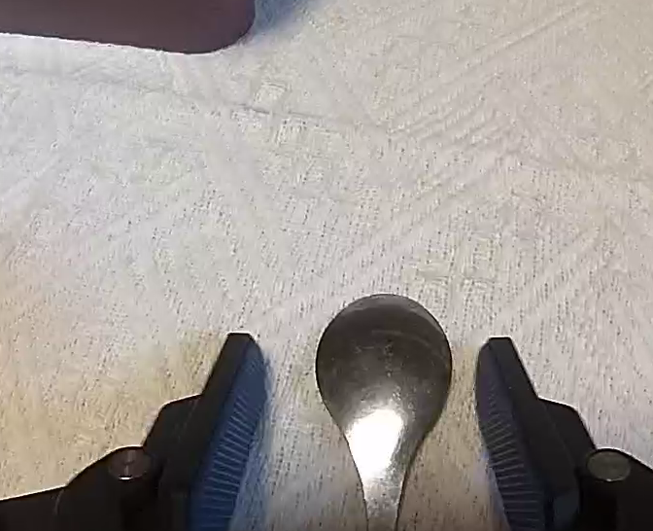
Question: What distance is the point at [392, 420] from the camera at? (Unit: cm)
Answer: 11.5 cm

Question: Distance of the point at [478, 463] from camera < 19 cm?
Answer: Yes

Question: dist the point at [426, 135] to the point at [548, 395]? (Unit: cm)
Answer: 7.6 cm

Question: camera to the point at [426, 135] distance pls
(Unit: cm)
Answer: 15.7 cm

